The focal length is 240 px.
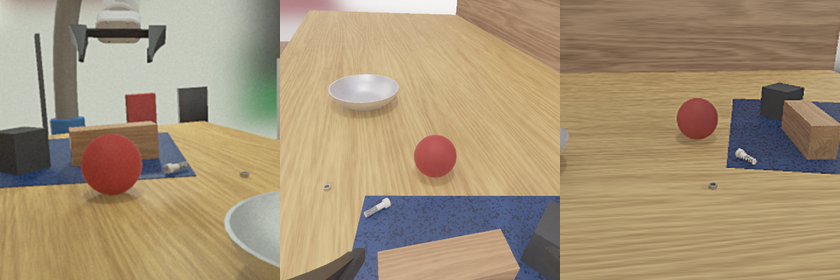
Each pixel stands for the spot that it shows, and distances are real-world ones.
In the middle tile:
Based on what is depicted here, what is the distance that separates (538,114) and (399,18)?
1125 mm

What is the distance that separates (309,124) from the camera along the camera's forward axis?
0.51m

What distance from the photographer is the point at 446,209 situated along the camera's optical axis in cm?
34.0

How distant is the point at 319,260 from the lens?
28.5cm

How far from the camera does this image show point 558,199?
0.35 metres

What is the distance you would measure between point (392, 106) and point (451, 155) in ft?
0.86

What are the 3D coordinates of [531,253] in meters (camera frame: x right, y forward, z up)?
(0.124, 0.263, -0.127)

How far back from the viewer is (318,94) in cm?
61.1

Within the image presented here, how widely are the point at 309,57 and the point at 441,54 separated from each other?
44.2cm

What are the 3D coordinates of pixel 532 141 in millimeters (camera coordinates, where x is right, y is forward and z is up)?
(227, 476, -3)

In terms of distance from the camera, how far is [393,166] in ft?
1.35

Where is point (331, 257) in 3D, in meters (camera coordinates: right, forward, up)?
(-0.099, 0.287, -0.133)

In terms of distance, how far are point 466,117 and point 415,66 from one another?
1.085 ft

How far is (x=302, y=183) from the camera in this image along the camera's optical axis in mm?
378

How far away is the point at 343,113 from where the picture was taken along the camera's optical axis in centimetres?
54.2

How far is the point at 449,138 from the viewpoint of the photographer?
0.48m
